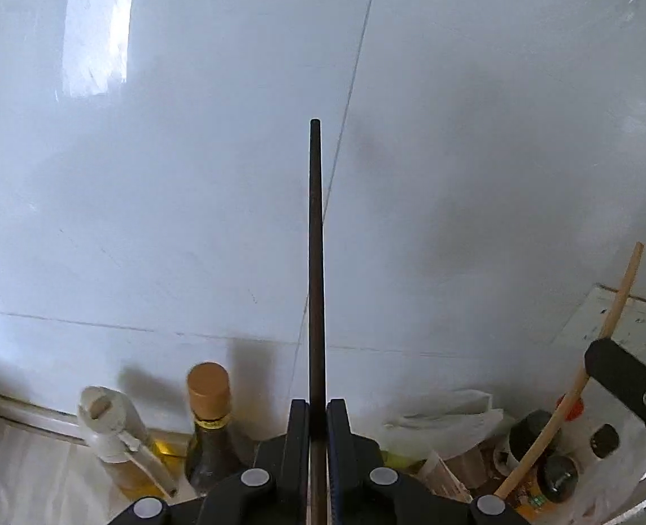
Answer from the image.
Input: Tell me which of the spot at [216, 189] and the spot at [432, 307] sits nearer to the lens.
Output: the spot at [216, 189]
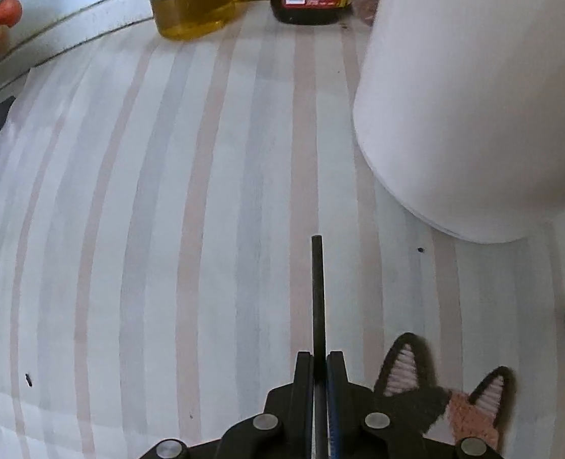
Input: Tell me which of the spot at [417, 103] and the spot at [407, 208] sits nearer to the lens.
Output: the spot at [417, 103]
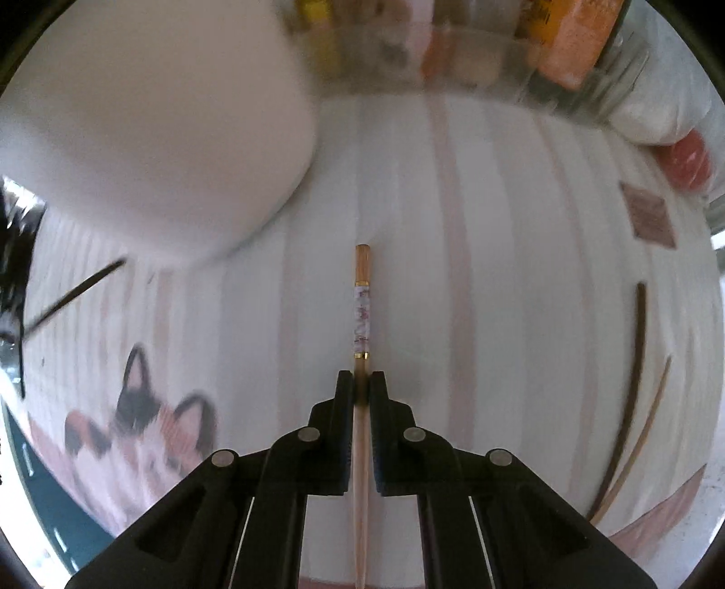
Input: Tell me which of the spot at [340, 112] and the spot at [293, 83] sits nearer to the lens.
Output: the spot at [293, 83]
